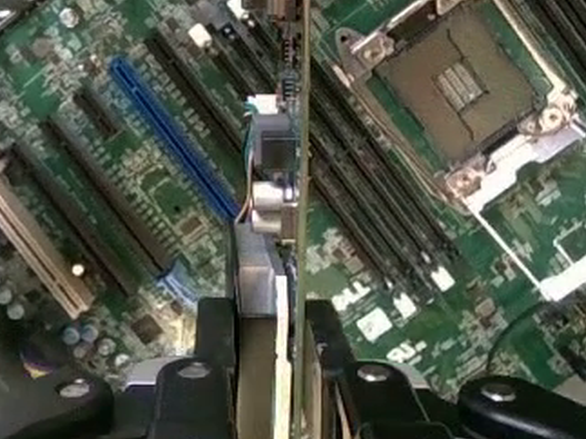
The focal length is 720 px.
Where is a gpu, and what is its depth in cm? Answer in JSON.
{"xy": [267, 209], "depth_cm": 15.5}
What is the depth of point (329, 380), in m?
0.116
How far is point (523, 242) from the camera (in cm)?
32.1
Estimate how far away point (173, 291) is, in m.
0.322
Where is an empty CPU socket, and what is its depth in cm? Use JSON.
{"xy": [465, 89], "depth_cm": 31.4}
